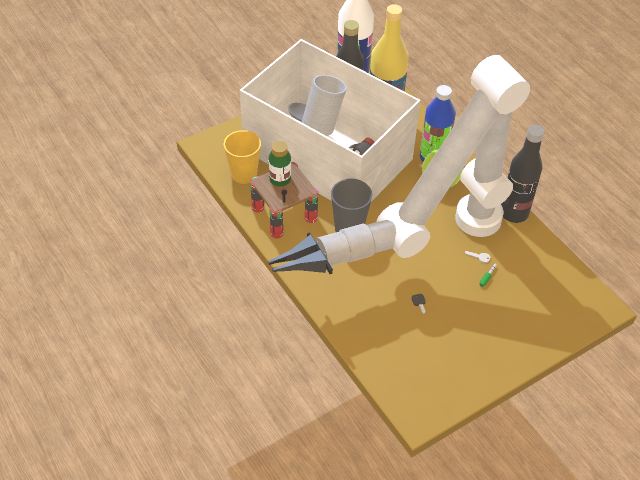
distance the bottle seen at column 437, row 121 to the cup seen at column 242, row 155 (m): 0.4
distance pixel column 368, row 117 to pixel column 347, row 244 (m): 0.4
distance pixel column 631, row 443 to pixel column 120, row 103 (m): 2.0
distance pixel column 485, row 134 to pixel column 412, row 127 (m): 0.3
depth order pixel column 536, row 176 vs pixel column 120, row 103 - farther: pixel column 120, row 103
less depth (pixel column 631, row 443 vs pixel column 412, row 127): pixel column 412, row 127
